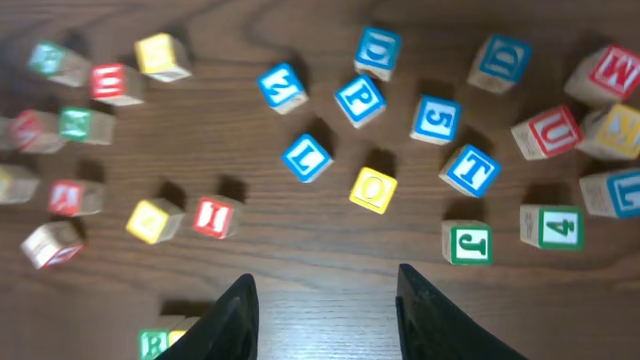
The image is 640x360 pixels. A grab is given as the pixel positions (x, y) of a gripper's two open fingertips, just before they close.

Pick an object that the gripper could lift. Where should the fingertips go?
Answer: [[261, 108], [311, 77]]

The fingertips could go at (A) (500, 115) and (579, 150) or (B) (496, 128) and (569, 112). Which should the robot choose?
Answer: B

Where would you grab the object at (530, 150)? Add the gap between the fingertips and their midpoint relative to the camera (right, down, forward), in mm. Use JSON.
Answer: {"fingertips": [[534, 105], [541, 166]], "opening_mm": 50, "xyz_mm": [179, -35, 260]}

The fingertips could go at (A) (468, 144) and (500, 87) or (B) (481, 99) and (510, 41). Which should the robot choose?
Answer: B

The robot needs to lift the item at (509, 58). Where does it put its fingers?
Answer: [[459, 57], [525, 80]]

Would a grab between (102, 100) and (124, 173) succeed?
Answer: No

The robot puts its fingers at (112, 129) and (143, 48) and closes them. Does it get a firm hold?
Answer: No

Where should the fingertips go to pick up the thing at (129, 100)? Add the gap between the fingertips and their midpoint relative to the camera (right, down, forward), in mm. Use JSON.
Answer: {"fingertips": [[126, 59], [127, 118]], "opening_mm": 58, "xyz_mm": [-186, -88, 316]}

